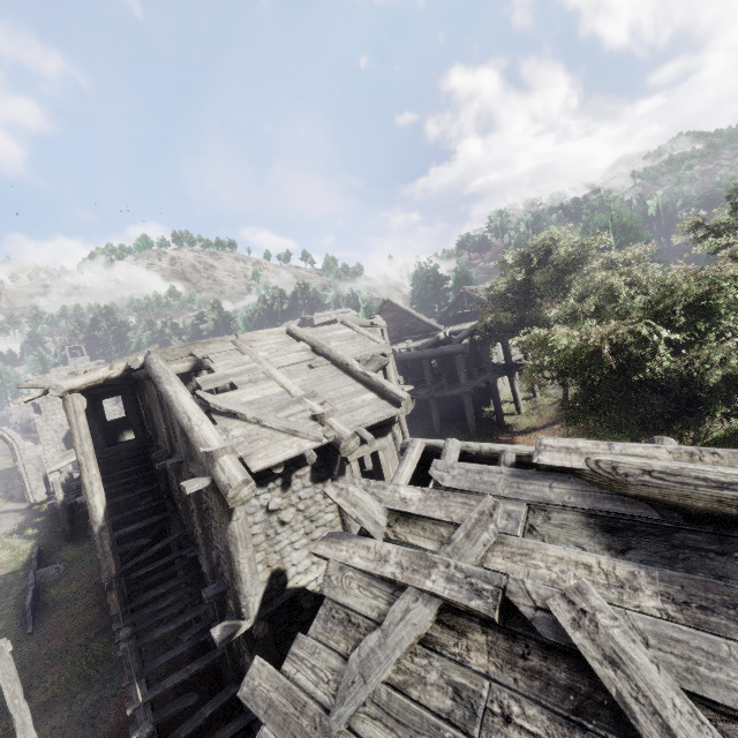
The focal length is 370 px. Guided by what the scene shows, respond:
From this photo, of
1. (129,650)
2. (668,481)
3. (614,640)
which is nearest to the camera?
(614,640)

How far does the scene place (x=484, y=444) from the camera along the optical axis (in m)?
5.05

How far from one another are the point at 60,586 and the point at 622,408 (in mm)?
26345

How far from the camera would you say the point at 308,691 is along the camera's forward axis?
3604mm

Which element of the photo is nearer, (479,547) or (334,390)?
(479,547)

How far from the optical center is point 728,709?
227cm

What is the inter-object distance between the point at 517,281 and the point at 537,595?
1730 cm

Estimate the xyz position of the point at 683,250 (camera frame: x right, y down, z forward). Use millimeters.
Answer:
(35420, -13323, 41594)

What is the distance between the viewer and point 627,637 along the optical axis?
262 centimetres

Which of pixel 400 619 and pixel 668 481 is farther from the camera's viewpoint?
pixel 400 619

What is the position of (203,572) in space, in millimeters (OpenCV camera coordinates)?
(-4803, 5908, 10711)

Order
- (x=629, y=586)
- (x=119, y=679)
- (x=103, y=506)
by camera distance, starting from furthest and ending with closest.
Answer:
(x=119, y=679), (x=103, y=506), (x=629, y=586)

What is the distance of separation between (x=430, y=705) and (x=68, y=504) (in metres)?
32.6

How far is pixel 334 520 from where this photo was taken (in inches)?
345

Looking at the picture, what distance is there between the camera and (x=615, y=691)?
8.07 ft

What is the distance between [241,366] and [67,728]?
12.9 metres

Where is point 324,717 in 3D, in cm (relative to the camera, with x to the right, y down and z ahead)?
(-40, 316, 334)

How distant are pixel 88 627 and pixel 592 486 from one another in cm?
2159

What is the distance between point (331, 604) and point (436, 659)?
138cm

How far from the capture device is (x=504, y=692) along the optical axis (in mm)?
2865

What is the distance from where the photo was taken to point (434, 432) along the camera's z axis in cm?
2225

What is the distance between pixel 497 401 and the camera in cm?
2106

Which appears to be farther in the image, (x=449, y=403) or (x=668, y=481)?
(x=449, y=403)
